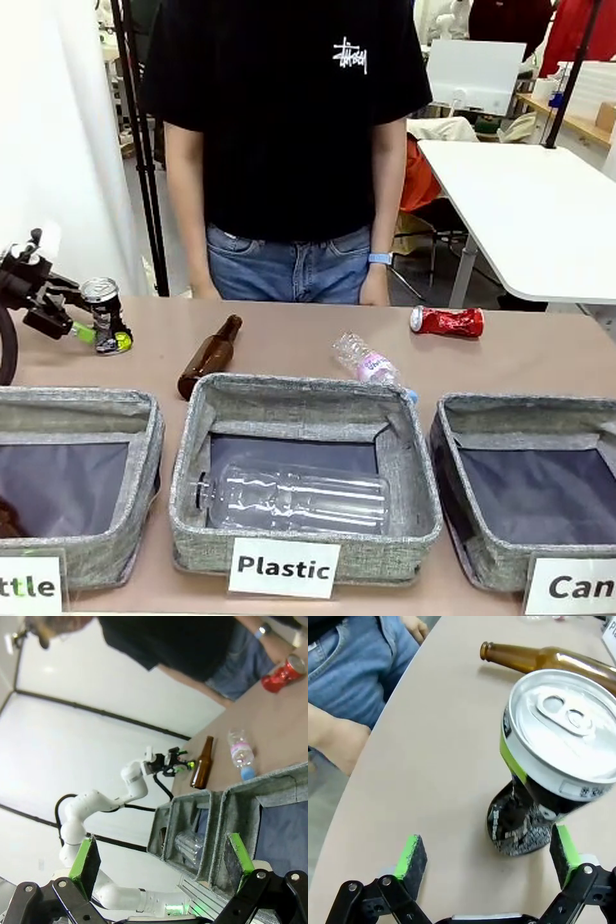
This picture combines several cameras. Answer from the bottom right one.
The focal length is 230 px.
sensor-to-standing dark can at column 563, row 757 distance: 7.1 cm
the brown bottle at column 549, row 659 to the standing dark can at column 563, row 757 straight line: 21.2 cm
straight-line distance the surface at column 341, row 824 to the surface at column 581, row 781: 20.3 cm
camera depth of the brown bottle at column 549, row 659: 23.1 cm
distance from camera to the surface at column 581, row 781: 6.6 cm
